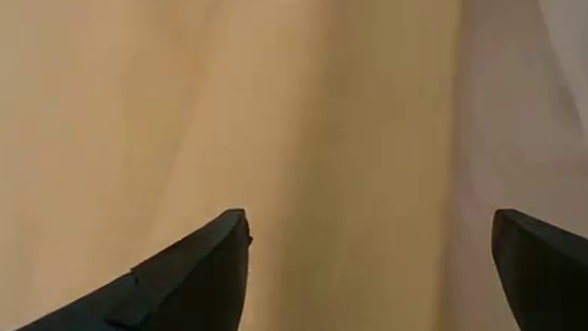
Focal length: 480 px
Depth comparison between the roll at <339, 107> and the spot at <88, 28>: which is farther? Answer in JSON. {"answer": "spot at <88, 28>"}
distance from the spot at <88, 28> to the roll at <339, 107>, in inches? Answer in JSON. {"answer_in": 4.9}
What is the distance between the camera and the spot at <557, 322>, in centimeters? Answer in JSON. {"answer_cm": 8.0}
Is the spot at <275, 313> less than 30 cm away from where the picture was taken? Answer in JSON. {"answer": true}
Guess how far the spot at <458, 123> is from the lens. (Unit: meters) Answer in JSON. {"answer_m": 0.186}
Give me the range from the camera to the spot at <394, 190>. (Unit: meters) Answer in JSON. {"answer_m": 0.183}
